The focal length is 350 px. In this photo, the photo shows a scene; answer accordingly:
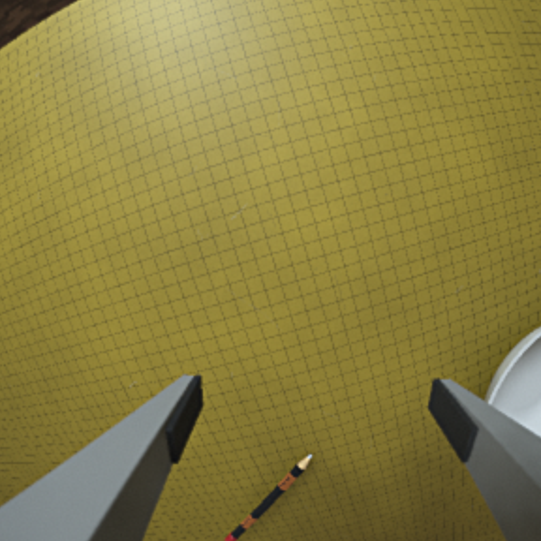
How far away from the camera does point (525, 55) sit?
15.4cm

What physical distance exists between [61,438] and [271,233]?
21.4 cm

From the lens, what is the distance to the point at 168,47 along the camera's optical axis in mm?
161

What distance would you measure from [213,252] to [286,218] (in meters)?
0.042

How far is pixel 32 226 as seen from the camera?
181 millimetres

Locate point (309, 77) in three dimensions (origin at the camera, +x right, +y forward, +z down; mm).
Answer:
(19, 164, -100)

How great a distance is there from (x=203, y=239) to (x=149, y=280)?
39mm

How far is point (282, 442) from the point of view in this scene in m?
0.204

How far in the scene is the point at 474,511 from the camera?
221 mm

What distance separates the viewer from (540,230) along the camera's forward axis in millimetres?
175

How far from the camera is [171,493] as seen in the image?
0.710ft

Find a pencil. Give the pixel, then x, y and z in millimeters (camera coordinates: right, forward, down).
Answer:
(267, 500), at (-4, 208, 157)

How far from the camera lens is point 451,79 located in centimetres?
16.1

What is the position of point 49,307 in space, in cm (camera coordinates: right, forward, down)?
(-13.8, 19.1, 2.3)
